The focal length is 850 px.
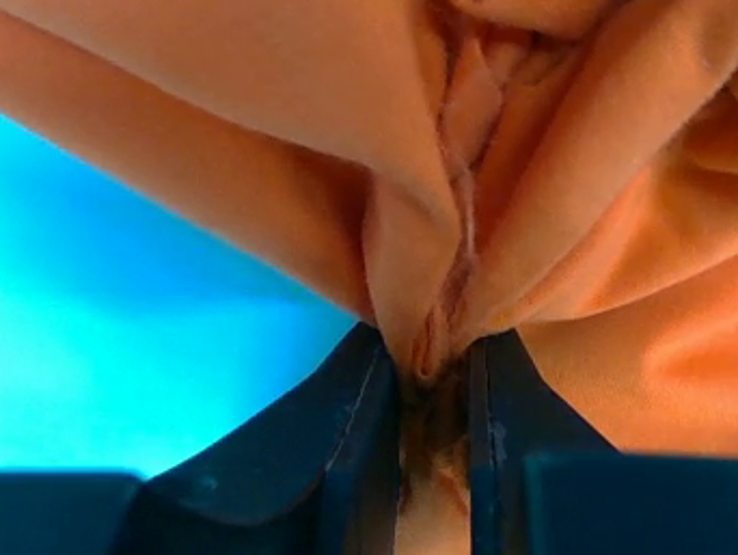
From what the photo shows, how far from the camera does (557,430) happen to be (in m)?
0.089

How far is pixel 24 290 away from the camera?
0.133m

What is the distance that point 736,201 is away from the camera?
0.423 feet

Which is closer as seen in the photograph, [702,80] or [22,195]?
[702,80]

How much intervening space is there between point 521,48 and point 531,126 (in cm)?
1.3

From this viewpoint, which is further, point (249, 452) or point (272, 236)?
point (272, 236)

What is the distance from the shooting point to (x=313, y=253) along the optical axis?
4.85 inches

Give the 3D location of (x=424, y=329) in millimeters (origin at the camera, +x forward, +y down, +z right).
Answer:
(119, 7, 8)

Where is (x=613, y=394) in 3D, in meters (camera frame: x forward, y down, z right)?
(0.144, 0.020, 0.042)

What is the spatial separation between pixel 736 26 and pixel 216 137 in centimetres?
7.1

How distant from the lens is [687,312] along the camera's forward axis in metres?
0.143

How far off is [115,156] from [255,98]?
0.91 inches

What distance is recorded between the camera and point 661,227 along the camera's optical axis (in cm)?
12.9

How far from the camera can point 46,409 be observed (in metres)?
0.141

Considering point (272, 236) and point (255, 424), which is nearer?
point (255, 424)

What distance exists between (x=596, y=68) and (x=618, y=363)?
0.177 feet

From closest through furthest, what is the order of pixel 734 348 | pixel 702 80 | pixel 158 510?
pixel 158 510 < pixel 702 80 < pixel 734 348

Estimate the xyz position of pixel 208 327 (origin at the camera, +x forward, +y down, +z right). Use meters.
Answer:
(0.148, 0.008, -0.027)

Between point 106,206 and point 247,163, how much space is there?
0.028m

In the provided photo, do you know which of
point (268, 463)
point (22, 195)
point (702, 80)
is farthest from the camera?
point (22, 195)

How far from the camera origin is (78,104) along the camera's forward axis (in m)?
0.117

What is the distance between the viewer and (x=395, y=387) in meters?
0.124

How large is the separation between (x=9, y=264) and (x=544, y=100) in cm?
8.3
